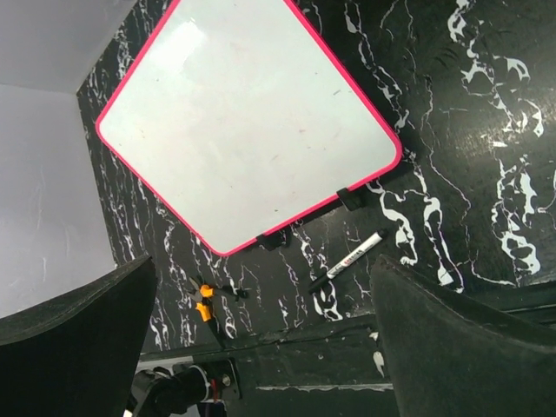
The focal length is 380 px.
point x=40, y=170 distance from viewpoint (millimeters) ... 908
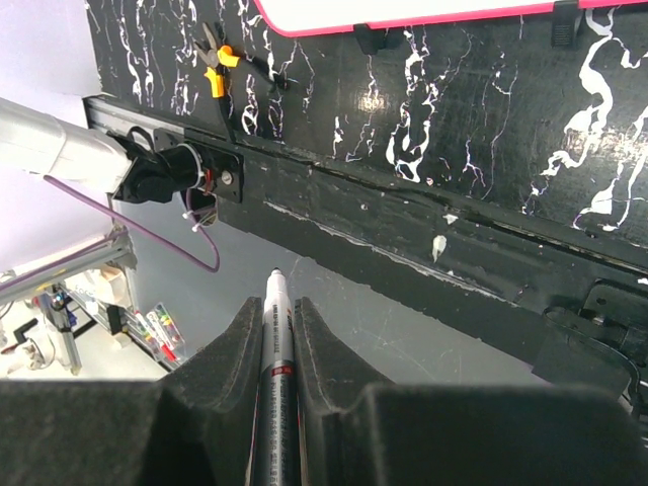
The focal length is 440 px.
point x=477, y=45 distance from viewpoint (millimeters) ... 354
